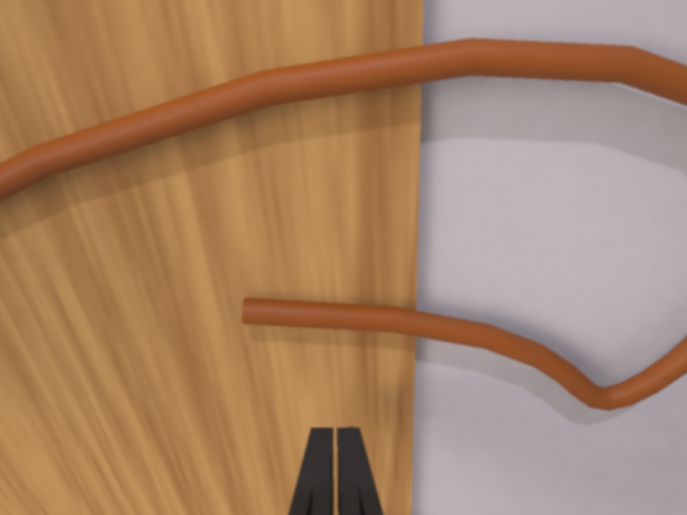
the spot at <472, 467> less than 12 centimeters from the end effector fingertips Yes
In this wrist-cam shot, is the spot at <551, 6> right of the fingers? Yes
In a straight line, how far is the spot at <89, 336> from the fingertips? 5.6 centimeters
